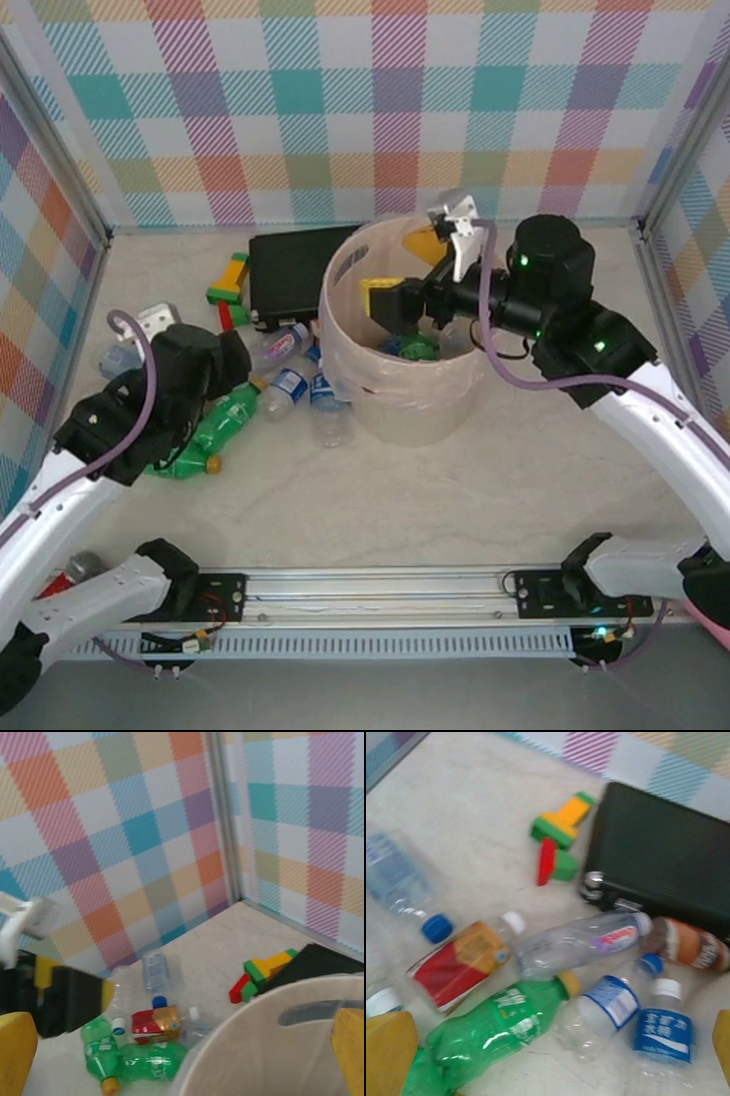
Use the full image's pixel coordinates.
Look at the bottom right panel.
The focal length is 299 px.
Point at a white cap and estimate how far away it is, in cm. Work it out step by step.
Position in the image: (667, 988)
Edges: (654, 985), (681, 990)
Apparent size = √((681 - 654)² + (990 - 985)²) = 27 px
True size ≈ 3.1 cm
Depth = focal length · true size / apparent size = 299 · 3.1 / 27 = 34.3 cm
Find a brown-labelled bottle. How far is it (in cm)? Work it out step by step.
Position in the image: (695, 944)
Edges: (689, 966), (701, 929)
Apparent size = √((701 - 689)² + (966 - 929)²) = 39 px
True size ≈ 5.0 cm
Depth = focal length · true size / apparent size = 299 · 5.0 / 39 = 38.3 cm
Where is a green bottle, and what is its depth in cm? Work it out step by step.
Position in the image: (497, 1025)
Edges: (437, 1063), (564, 987)
Apparent size = √((564 - 437)² + (1063 - 987)²) = 148 px
True size ≈ 14.2 cm
Depth = focal length · true size / apparent size = 299 · 14.2 / 148 = 28.7 cm
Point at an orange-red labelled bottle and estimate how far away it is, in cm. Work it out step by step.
Position in the image: (460, 963)
Edges: (427, 993), (516, 913)
Apparent size = √((516 - 427)² + (993 - 913)²) = 120 px
True size ≈ 12.7 cm
Depth = focal length · true size / apparent size = 299 · 12.7 / 120 = 31.6 cm
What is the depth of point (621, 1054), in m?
0.348
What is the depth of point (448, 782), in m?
0.468
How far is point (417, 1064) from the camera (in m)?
0.255
